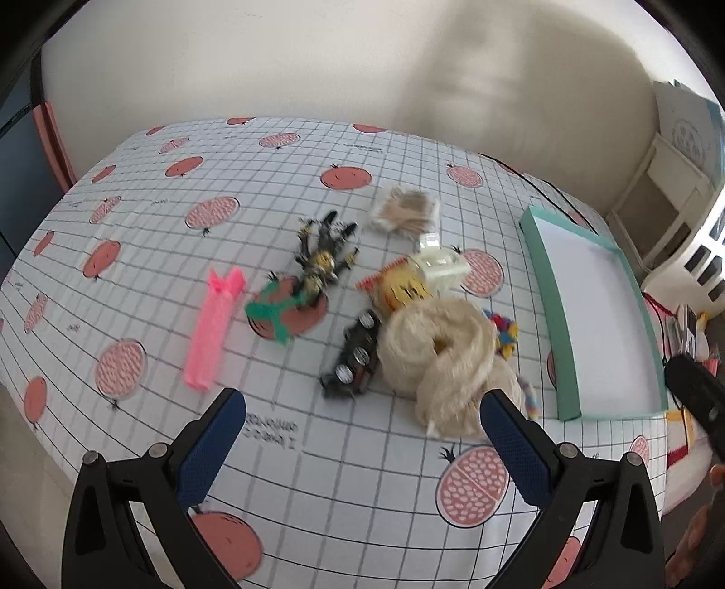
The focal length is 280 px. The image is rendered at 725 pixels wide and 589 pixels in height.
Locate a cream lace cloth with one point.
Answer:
(442,358)

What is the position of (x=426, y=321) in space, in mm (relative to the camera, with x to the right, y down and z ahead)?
(46, 11, 192)

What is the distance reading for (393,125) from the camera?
20.22 inches

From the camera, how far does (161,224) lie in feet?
0.86

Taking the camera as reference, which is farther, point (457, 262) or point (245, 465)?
point (457, 262)

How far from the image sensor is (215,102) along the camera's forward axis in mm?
481

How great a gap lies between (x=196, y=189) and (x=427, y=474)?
16.22 inches

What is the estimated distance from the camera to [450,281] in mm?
252

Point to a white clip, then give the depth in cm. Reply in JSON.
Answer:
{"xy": [442, 267], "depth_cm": 24.6}

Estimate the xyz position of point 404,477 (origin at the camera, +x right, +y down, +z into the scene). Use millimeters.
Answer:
(32, 127, 175)

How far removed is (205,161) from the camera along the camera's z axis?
0.34 meters

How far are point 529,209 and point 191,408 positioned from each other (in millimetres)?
451

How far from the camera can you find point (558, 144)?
0.37 m

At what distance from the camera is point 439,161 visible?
0.40 metres

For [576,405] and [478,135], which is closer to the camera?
[576,405]

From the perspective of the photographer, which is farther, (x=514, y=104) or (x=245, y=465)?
(x=514, y=104)

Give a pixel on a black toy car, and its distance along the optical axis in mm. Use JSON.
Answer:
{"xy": [356, 358], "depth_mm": 190}

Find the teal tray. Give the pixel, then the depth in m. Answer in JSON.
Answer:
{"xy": [555, 326], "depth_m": 0.242}

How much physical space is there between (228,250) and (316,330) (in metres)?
0.13

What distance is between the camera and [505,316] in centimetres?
25.8

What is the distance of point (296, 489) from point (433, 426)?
10.7cm

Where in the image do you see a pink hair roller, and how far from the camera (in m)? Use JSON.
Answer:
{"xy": [212, 331], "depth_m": 0.194}
